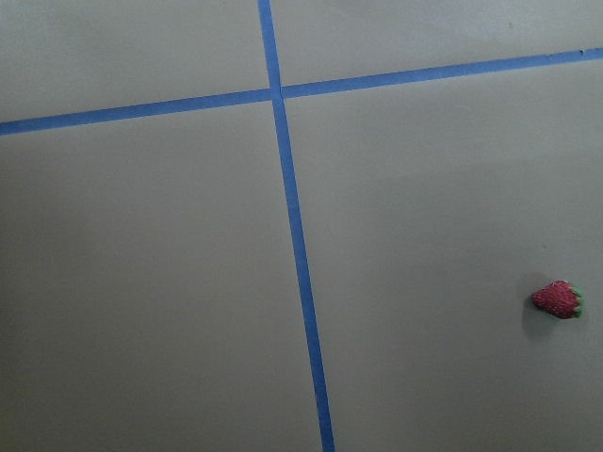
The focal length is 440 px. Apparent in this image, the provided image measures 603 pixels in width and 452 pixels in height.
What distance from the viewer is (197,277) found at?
35.5 cm

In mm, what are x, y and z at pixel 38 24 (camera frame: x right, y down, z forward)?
(-211, -163, 348)

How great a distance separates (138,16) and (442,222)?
30.0cm

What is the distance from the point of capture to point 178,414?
354 millimetres

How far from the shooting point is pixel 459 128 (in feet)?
1.208

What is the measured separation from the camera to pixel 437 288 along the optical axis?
14.44 inches

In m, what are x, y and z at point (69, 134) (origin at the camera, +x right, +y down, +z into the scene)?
(-0.185, -0.075, 0.349)

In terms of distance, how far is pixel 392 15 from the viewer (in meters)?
0.365

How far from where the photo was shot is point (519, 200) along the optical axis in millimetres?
371

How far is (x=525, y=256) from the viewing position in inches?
14.63

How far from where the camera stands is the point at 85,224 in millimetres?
349

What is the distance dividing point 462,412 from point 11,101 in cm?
44.6

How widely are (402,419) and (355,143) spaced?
0.233 metres

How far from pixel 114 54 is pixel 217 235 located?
0.167 metres

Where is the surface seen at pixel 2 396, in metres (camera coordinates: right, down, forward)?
(-0.238, 0.134, 0.345)

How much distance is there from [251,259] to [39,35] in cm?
24.6

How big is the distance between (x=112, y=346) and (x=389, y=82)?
312 mm

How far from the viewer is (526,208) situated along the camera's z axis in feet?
1.219
